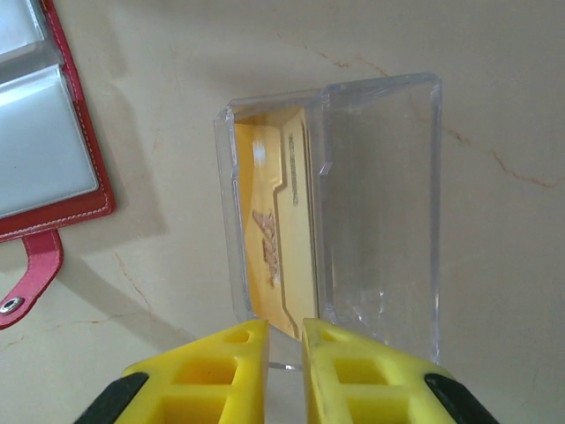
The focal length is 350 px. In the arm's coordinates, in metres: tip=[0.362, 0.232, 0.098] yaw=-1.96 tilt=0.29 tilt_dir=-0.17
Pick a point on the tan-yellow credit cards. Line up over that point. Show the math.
Tan-yellow credit cards: at (269, 233)
Where the gripper would land: (292, 281)
Offset right in the image ≈ -0.010 m
Offset up in the image ≈ 0.016 m
Image right, in the arm's axes = (cos(yaw), sin(yaw)) = (cos(-1.96), sin(-1.96)) = (-0.379, -0.925)
Image up, in the arm's axes = (-sin(yaw), cos(yaw)) = (0.925, -0.379)
Move = offset right × image right + offset up × image up = -0.010 × (-0.379, -0.925) + 0.016 × (0.925, -0.379) = (0.019, 0.003) m
Target = tip + move = (0.362, 0.232) + (0.019, 0.003) = (0.381, 0.235) m
Length of the move = √(0.019² + 0.003²) = 0.019 m
Lined up to begin with (within 0.02 m)? 0.019 < 0.02, so yes
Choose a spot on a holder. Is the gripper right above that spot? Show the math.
Holder: at (35, 141)
Where the gripper would land: (292, 281)
Offset right in the image ≈ -0.129 m
Offset up in the image ≈ 0.053 m
Image right, in the arm's axes = (cos(yaw), sin(yaw)) = (cos(-1.96), sin(-1.96)) = (-0.379, -0.925)
Image up, in the arm's axes = (-sin(yaw), cos(yaw)) = (0.925, -0.379)
Move = offset right × image right + offset up × image up = -0.129 × (-0.379, -0.925) + 0.053 × (0.925, -0.379) = (0.098, 0.099) m
Target = tip + move = (0.362, 0.232) + (0.098, 0.099) = (0.460, 0.331) m
Length of the move = √(0.098² + 0.099²) = 0.139 m
Lined up (within 0.02 m)? 0.139 ≥ 0.02, so no
